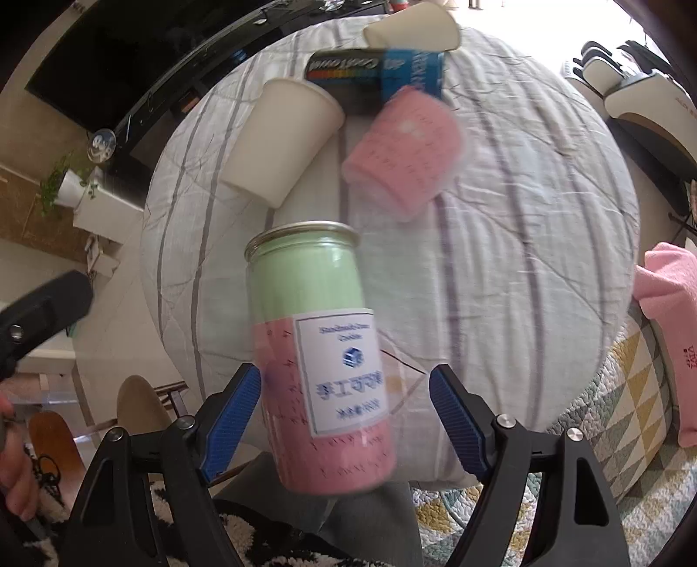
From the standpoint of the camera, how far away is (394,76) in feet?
0.462

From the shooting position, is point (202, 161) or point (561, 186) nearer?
point (561, 186)

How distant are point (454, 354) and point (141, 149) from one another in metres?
2.065

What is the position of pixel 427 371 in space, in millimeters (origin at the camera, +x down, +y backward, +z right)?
(44, -155, 51)

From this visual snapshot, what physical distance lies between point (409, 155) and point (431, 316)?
0.095m

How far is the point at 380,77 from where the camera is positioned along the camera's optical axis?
0.145 metres

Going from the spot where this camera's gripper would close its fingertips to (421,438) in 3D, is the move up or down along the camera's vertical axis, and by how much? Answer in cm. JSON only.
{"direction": "down", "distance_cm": 5.2}

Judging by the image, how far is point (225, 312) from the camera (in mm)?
194

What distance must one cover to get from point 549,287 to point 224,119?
357mm

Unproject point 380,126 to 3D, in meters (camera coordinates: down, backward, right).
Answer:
(-0.099, -0.131, 0.021)

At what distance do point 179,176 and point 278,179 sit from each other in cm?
17.1

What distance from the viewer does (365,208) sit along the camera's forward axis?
0.181m

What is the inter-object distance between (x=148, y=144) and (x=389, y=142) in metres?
1.986

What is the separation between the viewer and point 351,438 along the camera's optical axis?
10.7 cm

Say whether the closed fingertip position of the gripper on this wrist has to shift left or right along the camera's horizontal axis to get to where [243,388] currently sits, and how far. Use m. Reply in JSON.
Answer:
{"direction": "left", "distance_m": 0.041}

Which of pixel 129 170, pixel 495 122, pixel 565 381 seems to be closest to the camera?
pixel 565 381

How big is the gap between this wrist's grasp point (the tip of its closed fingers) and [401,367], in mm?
46

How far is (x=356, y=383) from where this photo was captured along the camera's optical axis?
112 millimetres

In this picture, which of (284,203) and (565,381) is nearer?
(565,381)

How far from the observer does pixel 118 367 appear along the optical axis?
1220 millimetres

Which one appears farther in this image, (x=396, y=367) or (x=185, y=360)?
(x=185, y=360)

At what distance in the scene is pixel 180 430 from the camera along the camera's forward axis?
65mm

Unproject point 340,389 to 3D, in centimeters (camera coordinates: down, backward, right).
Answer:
(3.8, -11.0, -0.1)

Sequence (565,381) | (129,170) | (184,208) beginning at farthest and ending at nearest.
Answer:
(129,170), (184,208), (565,381)

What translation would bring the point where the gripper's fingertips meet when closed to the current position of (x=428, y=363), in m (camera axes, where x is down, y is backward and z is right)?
(0.003, -0.027, 0.050)

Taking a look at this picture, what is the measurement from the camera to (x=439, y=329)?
157mm

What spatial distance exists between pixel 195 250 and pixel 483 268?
0.232 m
